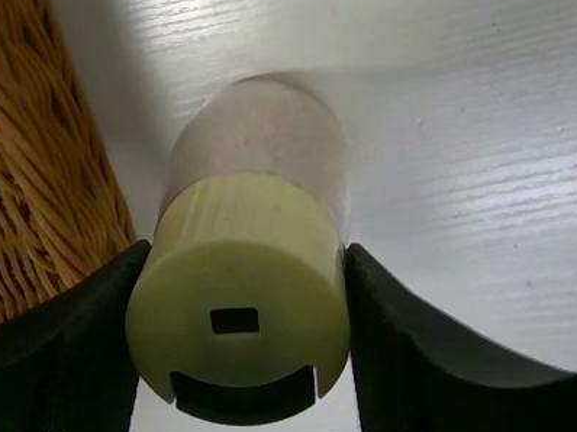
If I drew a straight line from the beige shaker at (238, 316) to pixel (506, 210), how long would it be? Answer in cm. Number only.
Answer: 13.8
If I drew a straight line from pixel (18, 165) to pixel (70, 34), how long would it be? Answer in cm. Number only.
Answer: 6.9
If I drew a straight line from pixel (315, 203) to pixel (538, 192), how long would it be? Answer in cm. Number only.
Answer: 11.6
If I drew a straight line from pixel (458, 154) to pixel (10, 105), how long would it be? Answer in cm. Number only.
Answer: 14.8
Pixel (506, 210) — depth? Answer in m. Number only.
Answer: 0.215
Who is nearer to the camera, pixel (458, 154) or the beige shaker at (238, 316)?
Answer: beige shaker at (238, 316)
